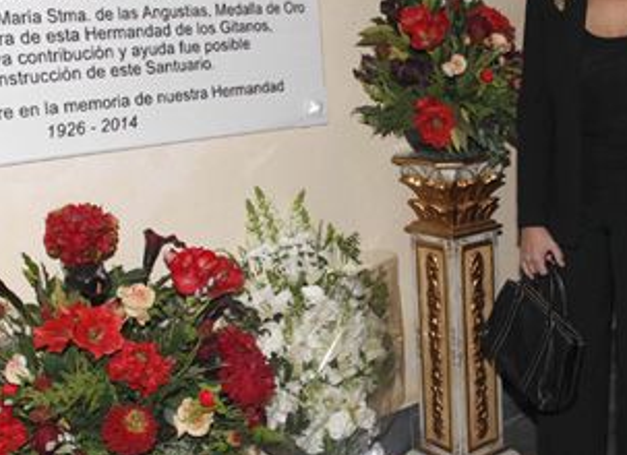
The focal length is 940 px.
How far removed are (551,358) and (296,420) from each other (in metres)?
0.64

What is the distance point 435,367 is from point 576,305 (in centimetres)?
70

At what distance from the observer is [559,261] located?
2.24m

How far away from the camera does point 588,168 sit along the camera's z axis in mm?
2157

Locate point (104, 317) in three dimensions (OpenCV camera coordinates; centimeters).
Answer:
(-43, 18, 195)

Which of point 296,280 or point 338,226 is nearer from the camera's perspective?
point 296,280

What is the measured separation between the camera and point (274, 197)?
2656 mm

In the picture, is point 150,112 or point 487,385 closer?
point 150,112

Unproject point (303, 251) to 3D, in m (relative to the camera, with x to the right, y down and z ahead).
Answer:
(-0.02, 0.06, 2.35)

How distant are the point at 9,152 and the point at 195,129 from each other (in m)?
0.48

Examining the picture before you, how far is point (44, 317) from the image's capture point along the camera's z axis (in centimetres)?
204

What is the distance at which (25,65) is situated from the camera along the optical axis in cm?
216

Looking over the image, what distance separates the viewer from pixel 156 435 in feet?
6.62

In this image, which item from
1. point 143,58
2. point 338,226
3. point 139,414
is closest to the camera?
point 139,414

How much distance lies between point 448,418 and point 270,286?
0.84 m

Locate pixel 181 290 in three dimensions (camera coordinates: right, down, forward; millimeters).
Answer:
(-293, 140, 2111)

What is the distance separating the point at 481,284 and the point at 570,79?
2.75 feet

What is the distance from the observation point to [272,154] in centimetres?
263

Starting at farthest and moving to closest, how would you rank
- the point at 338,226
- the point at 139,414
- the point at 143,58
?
the point at 338,226
the point at 143,58
the point at 139,414

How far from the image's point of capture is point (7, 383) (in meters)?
2.03

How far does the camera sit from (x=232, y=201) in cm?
258

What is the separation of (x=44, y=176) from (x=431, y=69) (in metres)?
1.05

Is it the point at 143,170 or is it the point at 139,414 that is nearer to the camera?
the point at 139,414
